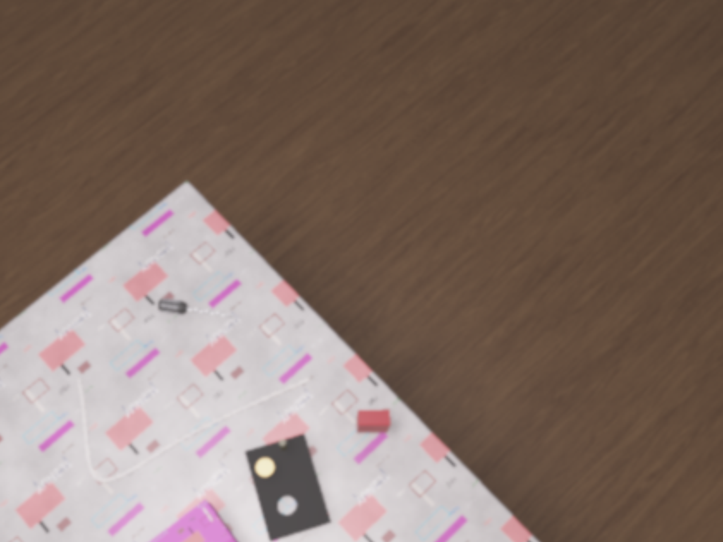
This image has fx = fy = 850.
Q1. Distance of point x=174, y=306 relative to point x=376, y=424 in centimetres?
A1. 34.0

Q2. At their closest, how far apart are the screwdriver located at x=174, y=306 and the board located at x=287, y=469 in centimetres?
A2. 19.2

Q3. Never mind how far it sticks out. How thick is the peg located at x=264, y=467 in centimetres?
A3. 2.3

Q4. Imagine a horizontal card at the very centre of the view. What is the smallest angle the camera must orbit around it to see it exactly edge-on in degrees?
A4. 69

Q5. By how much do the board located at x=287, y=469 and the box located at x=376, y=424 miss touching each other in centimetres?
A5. 7.0

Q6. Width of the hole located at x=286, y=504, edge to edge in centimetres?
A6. 2.5

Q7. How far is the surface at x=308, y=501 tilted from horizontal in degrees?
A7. 0

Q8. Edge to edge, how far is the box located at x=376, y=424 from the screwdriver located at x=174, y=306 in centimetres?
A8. 22.9

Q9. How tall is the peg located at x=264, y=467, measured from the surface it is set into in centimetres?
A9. 1.9

